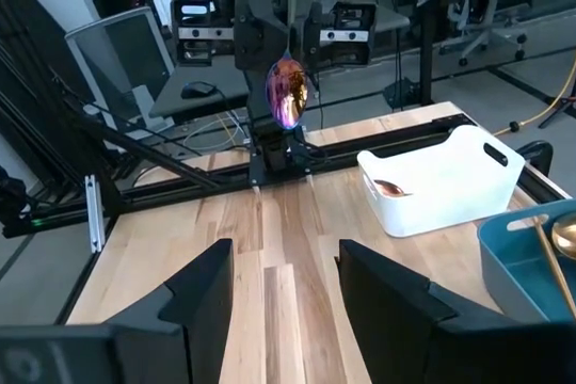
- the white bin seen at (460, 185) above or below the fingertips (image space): Above
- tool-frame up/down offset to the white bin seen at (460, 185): Down 3.8 in
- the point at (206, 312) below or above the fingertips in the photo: Below
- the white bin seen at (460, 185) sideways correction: Right 10.2 in
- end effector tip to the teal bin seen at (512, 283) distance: 12.9 in
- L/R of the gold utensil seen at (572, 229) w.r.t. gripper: Right
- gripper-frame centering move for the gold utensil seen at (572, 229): Right 13.0 in, then down 4.5 in
